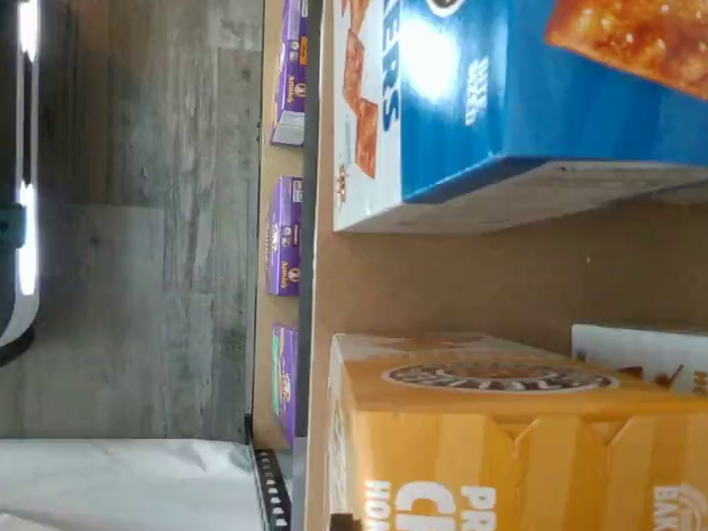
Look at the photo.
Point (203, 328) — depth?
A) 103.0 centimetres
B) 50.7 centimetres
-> A
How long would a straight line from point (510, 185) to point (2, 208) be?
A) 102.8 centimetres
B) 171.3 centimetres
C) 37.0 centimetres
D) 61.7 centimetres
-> D
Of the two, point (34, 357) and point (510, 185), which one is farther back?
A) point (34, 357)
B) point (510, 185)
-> A
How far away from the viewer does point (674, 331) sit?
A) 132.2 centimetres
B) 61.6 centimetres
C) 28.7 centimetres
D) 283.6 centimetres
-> C
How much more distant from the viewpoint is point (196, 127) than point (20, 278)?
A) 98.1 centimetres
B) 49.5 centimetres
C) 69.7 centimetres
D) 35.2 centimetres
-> D
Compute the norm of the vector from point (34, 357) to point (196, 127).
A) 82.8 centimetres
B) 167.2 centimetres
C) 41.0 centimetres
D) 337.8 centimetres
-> C
